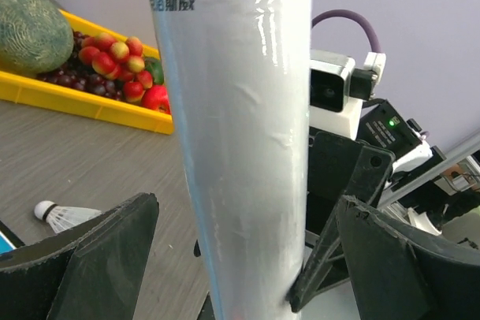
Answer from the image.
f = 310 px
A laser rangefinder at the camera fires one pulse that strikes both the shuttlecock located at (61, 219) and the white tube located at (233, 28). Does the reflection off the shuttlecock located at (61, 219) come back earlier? no
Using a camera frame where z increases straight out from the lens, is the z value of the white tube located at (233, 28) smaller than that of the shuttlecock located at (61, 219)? yes
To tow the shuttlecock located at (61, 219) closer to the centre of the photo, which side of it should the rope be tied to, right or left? right
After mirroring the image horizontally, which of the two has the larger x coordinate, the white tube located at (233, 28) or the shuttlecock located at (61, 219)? the shuttlecock
